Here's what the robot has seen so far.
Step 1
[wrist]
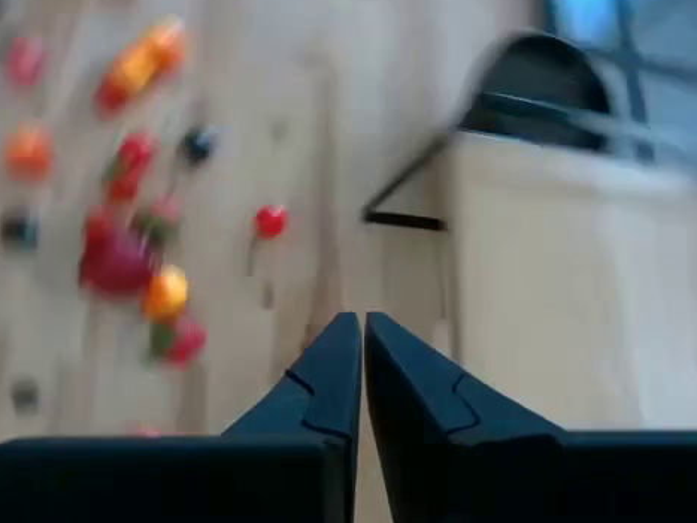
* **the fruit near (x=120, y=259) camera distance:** 31 centimetres.
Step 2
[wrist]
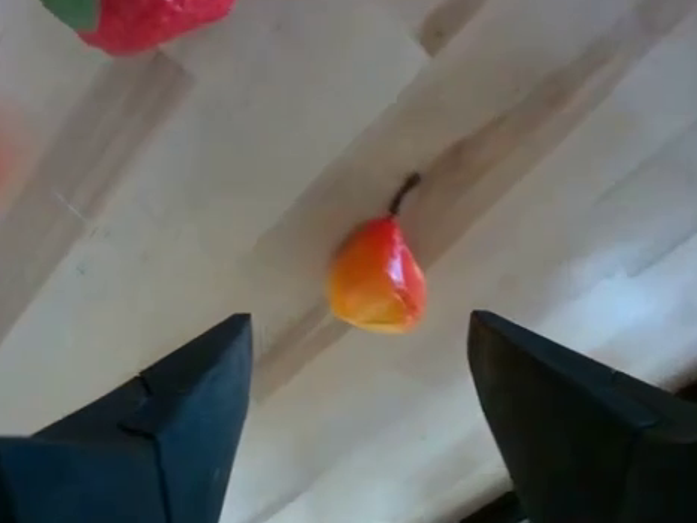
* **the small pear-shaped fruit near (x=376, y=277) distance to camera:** 15 centimetres.
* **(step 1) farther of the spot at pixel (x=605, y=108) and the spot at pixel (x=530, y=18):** The spot at pixel (x=530, y=18).
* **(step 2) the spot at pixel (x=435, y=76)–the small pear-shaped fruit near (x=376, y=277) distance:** 6 centimetres.
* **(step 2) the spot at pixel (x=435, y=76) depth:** 14 centimetres.
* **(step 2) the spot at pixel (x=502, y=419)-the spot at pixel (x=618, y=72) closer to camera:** The spot at pixel (x=502, y=419).
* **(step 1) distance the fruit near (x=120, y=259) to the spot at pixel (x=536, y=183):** 26 centimetres.
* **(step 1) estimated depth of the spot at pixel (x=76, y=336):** 33 centimetres.
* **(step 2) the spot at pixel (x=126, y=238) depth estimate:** 14 centimetres.
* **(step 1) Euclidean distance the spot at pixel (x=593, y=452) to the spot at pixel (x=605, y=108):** 43 centimetres.
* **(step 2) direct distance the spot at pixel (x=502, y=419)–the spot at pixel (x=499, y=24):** 10 centimetres.
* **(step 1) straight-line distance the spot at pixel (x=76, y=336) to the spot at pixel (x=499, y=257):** 28 centimetres.
